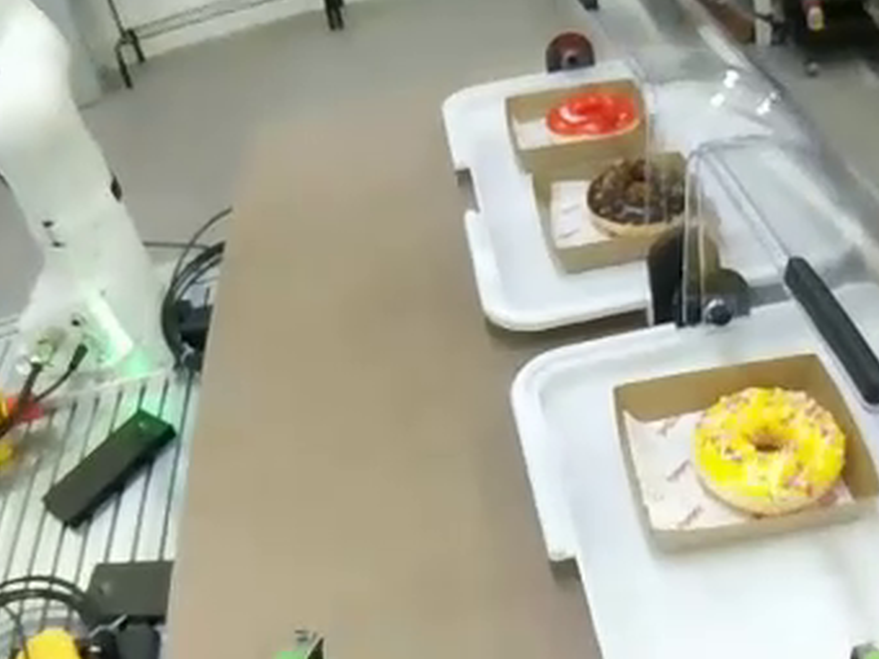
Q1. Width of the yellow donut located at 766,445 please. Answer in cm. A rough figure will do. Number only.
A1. 9

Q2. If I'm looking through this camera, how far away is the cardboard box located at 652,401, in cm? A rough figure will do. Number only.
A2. 62

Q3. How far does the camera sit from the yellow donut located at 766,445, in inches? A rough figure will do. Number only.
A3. 23

